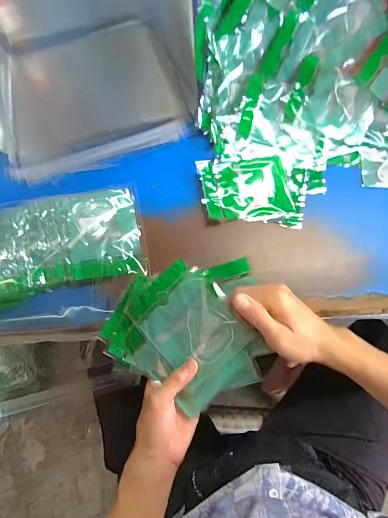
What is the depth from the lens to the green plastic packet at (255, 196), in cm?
47.2
